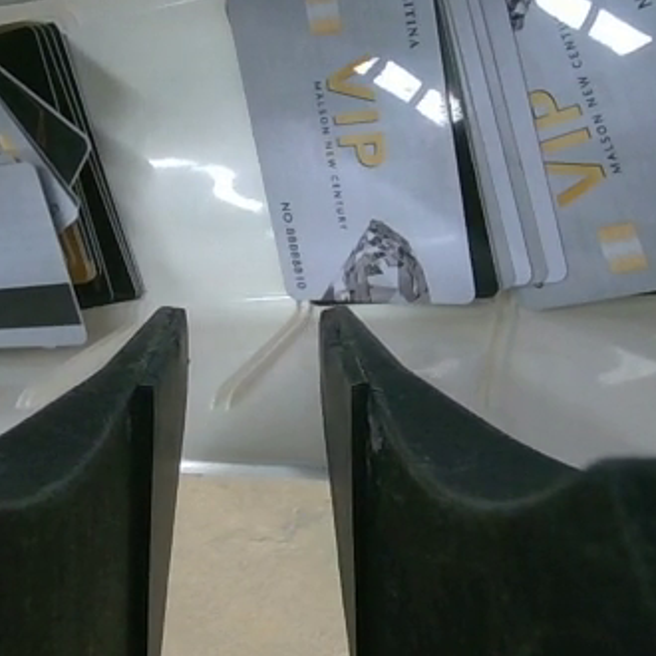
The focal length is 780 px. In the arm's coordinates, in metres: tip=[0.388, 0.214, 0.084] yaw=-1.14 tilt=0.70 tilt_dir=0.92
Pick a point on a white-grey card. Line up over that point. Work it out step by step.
White-grey card: pixel (336, 38)
Going straight down, the gripper lands at: (340, 238)
Error right in the picture ≈ -0.001 m
Error up in the picture ≈ 0.050 m
Picture right, in the arm's axes = (cos(yaw), sin(yaw)) = (cos(-1.14), sin(-1.14)) = (0.418, -0.909)
Picture up, in the arm's axes = (-sin(yaw), cos(yaw)) = (0.909, 0.418)
Move = error right × picture right + error up × picture up = -0.001 × (0.418, -0.909) + 0.050 × (0.909, 0.418) = (0.045, 0.022) m
Target = tip + move = (0.388, 0.214) + (0.045, 0.022) = (0.433, 0.236) m
Distance to move = √(0.045² + 0.022²) = 0.050 m
Lined up before moving (within 0.02 m)? 0.050 ≥ 0.02, so no
